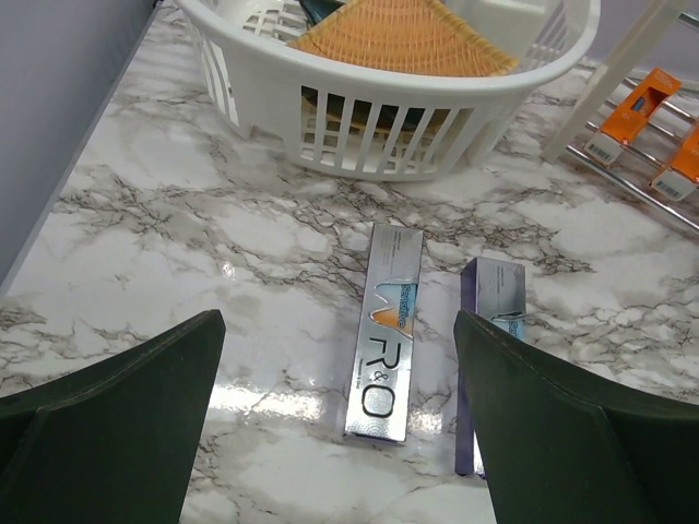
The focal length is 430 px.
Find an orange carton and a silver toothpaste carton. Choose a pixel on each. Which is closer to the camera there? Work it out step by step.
Orange carton: pixel (635, 111), depth ≈ 47.6 cm
Silver toothpaste carton: pixel (379, 388), depth ≈ 33.0 cm
Depths: 33.0 < 47.6
Answer: silver toothpaste carton
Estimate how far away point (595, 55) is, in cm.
62.1
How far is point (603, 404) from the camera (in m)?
0.07
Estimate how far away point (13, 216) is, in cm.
39.8
